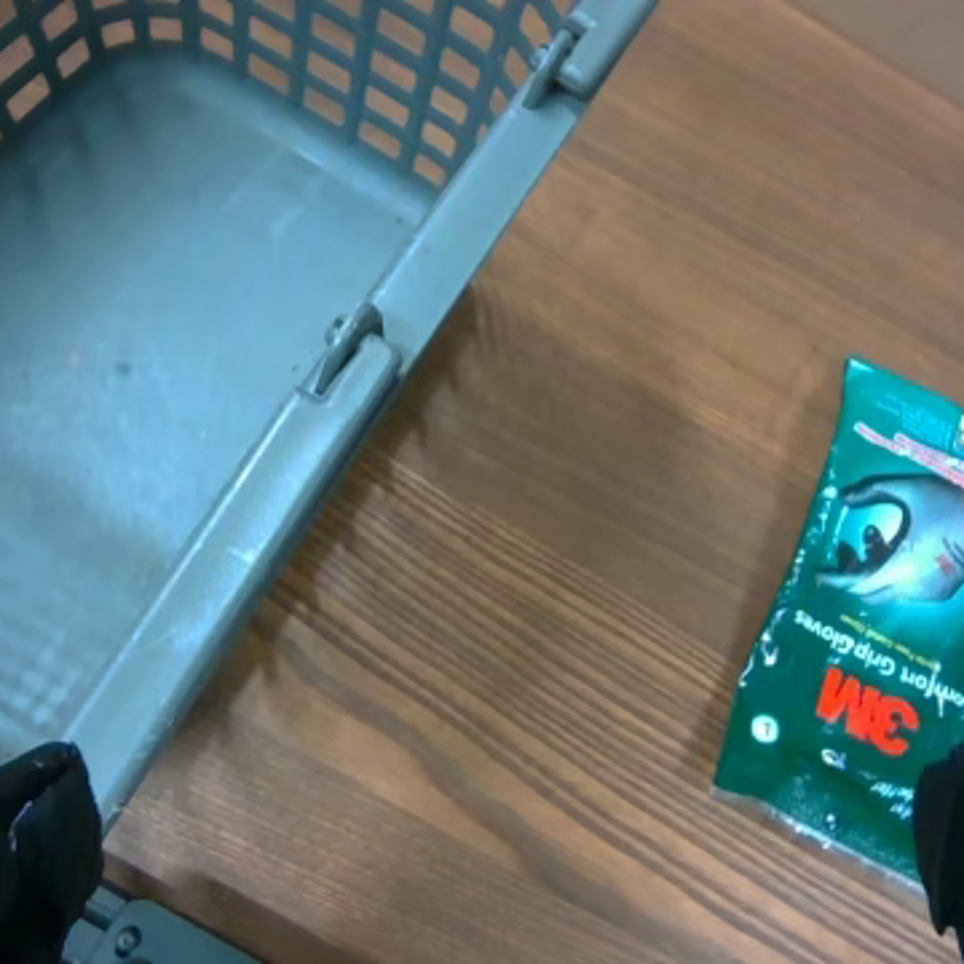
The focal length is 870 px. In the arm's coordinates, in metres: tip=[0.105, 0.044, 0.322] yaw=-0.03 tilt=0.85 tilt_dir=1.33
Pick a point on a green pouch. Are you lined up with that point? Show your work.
Green pouch: at (866, 673)
Going straight down, the gripper lands at: (344, 810)
Offset right in the image ≈ 0.273 m
Offset up in the image ≈ 0.073 m
Image right, in the arm's axes = (cos(yaw), sin(yaw)) = (cos(-0.03), sin(-0.03)) = (1.000, -0.030)
Image up, in the arm's axes = (-sin(yaw), cos(yaw)) = (0.030, 1.000)
Move = offset right × image right + offset up × image up = 0.273 × (1.000, -0.030) + 0.073 × (0.030, 1.000) = (0.275, 0.065) m
Target = tip + move = (0.105, 0.044) + (0.275, 0.065) = (0.380, 0.109) m
Length of the move = √(0.275² + 0.065²) = 0.283 m
Lined up (within 0.02 m)? 0.283 ≥ 0.02, so no
